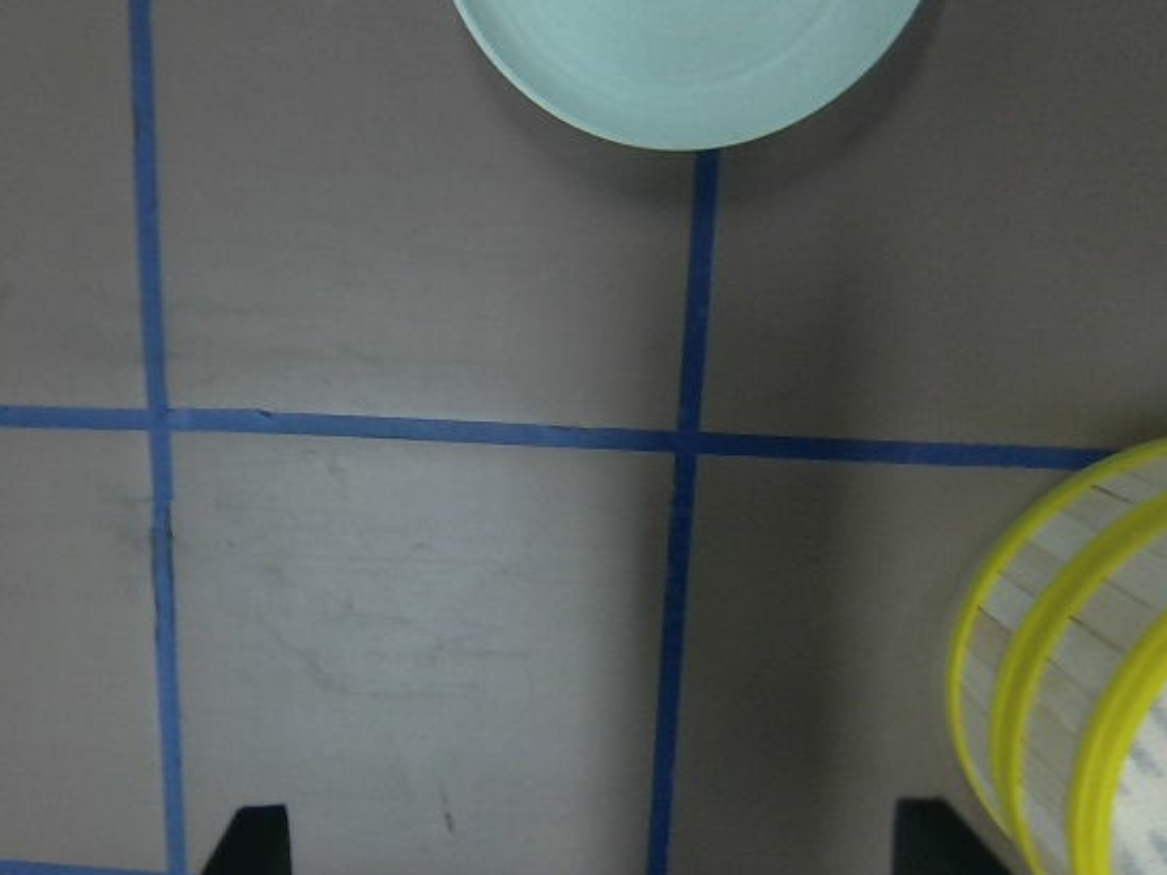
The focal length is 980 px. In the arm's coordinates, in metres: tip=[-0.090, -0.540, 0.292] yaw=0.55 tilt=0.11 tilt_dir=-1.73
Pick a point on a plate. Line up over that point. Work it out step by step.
Plate: at (646, 52)
Spot straight below the gripper: (580, 478)
Gap right in the image ≈ 0.027 m
Gap up in the image ≈ 0.180 m
Image right, in the arm's axes = (cos(yaw), sin(yaw)) = (cos(0.55), sin(0.55)) = (0.853, 0.523)
Image up, in the arm's axes = (-sin(yaw), cos(yaw)) = (-0.523, 0.853)
Move = gap right × image right + gap up × image up = 0.027 × (0.853, 0.523) + 0.180 × (-0.523, 0.853) = (-0.071, 0.168) m
New position = tip + move = (-0.090, -0.540) + (-0.071, 0.168) = (-0.161, -0.372) m
Distance to move = √((-0.071)² + 0.168²) = 0.182 m
Lined up before moving (within 0.02 m)? 0.182 ≥ 0.02, so no
